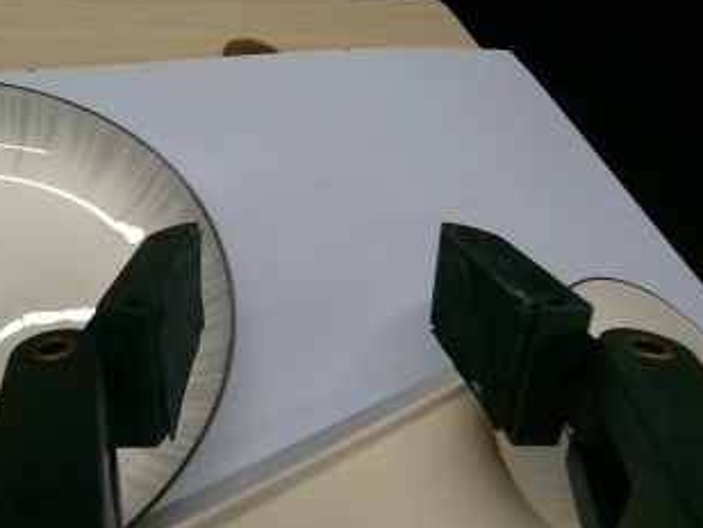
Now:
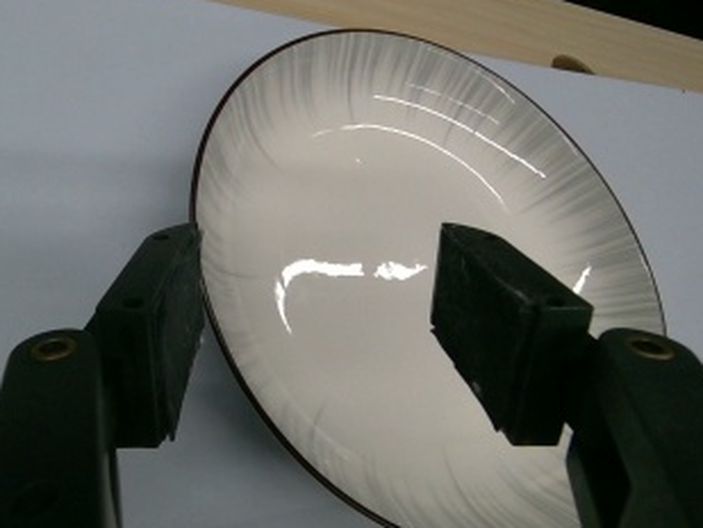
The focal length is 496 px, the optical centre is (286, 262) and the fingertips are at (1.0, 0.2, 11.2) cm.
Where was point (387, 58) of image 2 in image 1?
out of view
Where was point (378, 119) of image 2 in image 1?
out of view
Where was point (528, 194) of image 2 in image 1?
[123, 198]
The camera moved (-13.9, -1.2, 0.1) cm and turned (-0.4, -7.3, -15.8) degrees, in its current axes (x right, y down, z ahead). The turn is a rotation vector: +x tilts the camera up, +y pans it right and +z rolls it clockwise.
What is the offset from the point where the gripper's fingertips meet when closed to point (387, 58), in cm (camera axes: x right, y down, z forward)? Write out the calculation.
Same point in image 1: out of view, so can't triangulate
Depth by eye ≈ 19.7 cm
Right of the camera = (x − centre x) × depth ÷ focal length = (387 − 286) × 19.7 ÷ 496 = 4.0 cm
Down from the camera = (y − centre y) × depth ÷ focal length = (58 − 262) × 19.7 ÷ 496 = -8.1 cm
From the fingertips = (right, down, depth) − fingertips = (4.0, -8.1, 19.7) − (1.0, 0.2, 11.2) = (3.0, -8.3, 8.5) cm
Would the fingertips close on that exact spot? no
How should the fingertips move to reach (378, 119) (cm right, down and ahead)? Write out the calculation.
Same point in image 1: out of view, so can't triangulate
Depth by eye ≈ 20.5 cm
Right of the camera = (x − centre x) × depth ÷ focal length = (378 − 286) × 20.5 ÷ 496 = 3.8 cm
Down from the camera = (y − centre y) × depth ÷ focal length = (119 − 262) × 20.5 ÷ 496 = -5.9 cm
From the fingertips = (right, down, depth) − fingertips = (3.8, -5.9, 20.5) − (1.0, 0.2, 11.2) = (2.8, -6.1, 9.3) cm
Would the fingertips close on that exact spot? no
